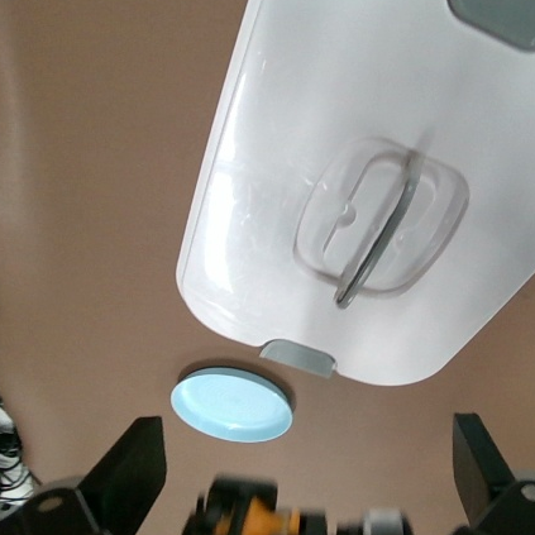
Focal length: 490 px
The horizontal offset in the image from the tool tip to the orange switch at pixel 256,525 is 1.4 cm left.
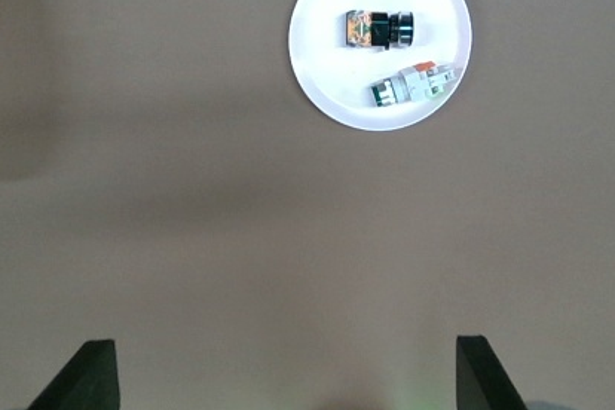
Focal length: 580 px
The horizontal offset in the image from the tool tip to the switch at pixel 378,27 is 6.8 cm right.
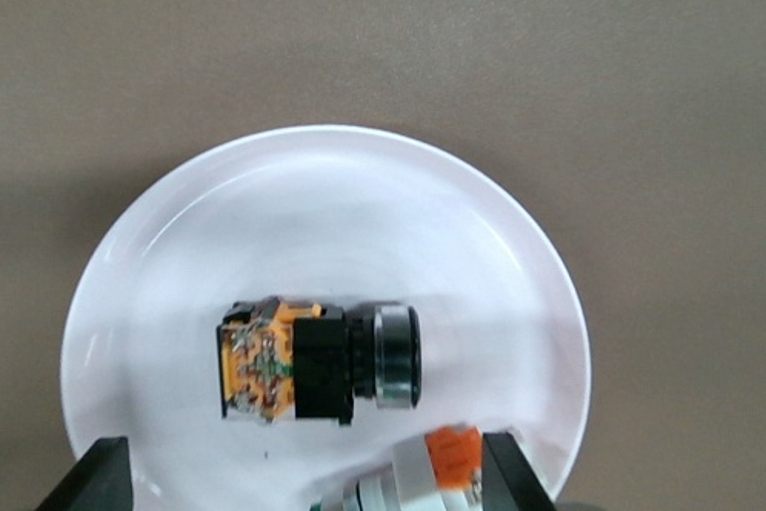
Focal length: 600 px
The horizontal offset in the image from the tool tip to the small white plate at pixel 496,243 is 6.5 cm right.
